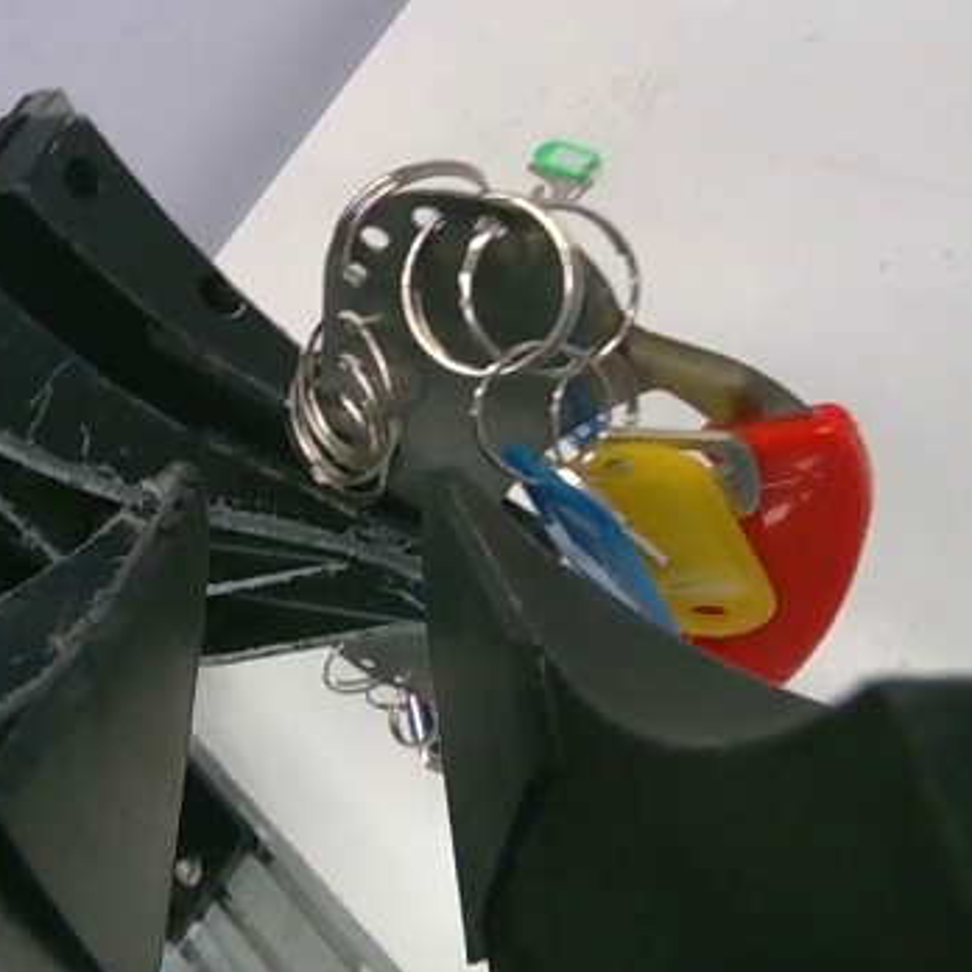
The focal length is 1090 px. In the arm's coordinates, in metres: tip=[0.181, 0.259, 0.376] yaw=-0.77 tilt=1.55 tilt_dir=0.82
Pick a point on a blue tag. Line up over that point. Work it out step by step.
Blue tag: at (585, 529)
Spot straight below the gripper: (890, 933)
Error right in the image ≈ 0.030 m (as if seen from straight overhead; perspective puts the point's pixel left of the landing spot)
Error up in the image ≈ -0.005 m (as if seen from straight overhead; perspective puts the point's pixel above the landing spot)
Image right, in the arm's axes = (cos(yaw), sin(yaw)) = (cos(-0.77), sin(-0.77)) = (0.718, -0.696)
Image up, in the arm's axes = (-sin(yaw), cos(yaw)) = (0.696, 0.718)
Move = error right × image right + error up × image up = 0.030 × (0.718, -0.696) + (-0.005) × (0.696, 0.718) = (0.018, -0.024) m
Goal = tip + move = (0.181, 0.259) + (0.018, -0.024) = (0.199, 0.235) m
Length of the move = √(0.018² + (-0.024)²) = 0.030 m
Lined up already (within 0.02 m)? 0.030 ≥ 0.02, so no
